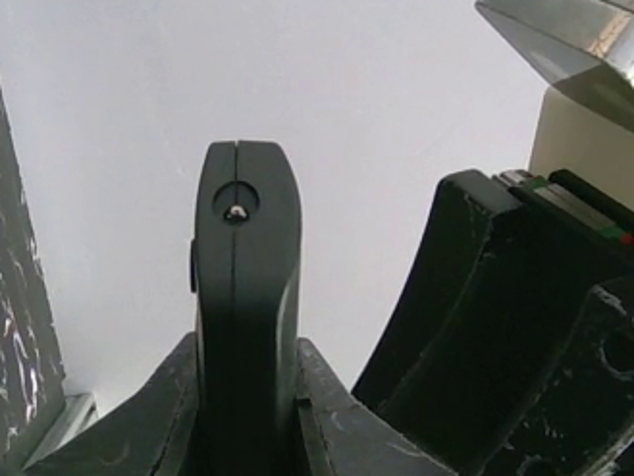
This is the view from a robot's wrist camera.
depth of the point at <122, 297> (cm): 78.9
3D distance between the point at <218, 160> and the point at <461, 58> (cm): 72.6
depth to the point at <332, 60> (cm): 77.7
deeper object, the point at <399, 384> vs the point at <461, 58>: point at <461, 58>
